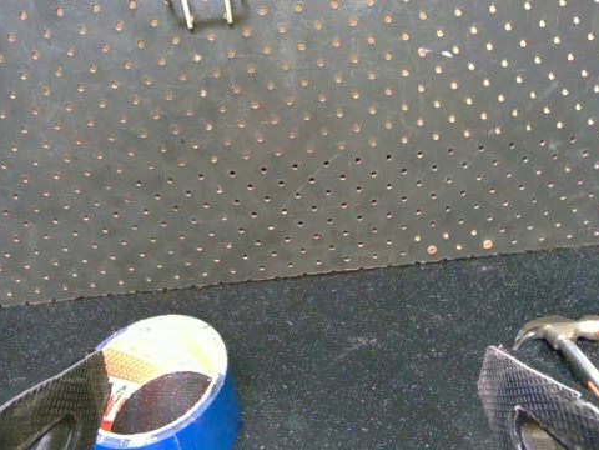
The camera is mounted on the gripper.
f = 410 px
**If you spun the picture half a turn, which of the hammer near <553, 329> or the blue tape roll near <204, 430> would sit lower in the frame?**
The hammer

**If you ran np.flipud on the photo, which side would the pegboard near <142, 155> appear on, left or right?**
Left

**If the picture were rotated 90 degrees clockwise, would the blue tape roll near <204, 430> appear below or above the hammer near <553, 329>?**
Above

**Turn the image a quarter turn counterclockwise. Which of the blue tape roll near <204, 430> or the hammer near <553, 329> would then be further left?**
The hammer

